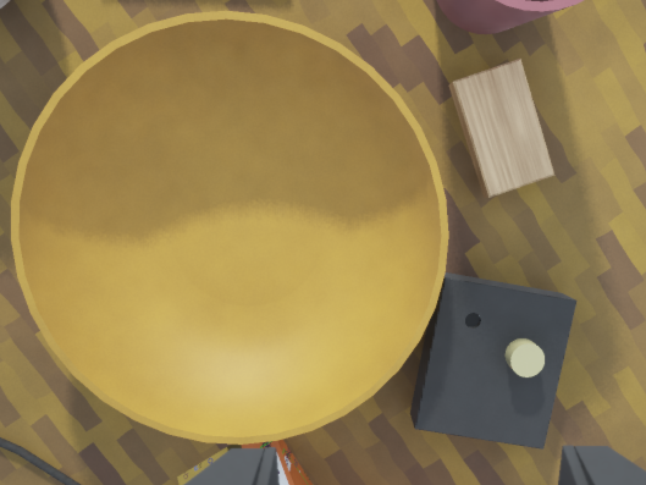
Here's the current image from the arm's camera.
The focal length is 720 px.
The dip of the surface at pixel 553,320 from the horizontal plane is 0°.
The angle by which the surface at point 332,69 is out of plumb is 29°.
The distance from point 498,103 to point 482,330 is 10 centimetres.
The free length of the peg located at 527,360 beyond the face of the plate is 1 centimetre.
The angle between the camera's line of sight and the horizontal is 85°.
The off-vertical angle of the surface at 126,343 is 42°.
